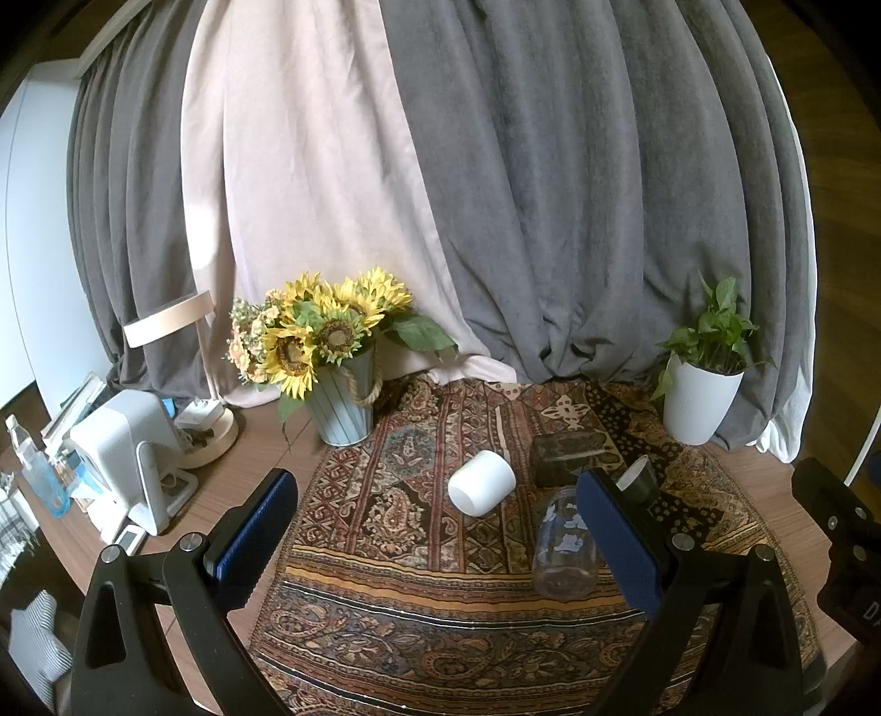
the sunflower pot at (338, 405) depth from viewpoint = 50.1 cm
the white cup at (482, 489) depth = 38.4 cm
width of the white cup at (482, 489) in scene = 8.5 cm
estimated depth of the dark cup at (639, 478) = 34.9 cm
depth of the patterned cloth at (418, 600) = 30.0 cm
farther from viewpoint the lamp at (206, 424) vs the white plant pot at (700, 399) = the lamp
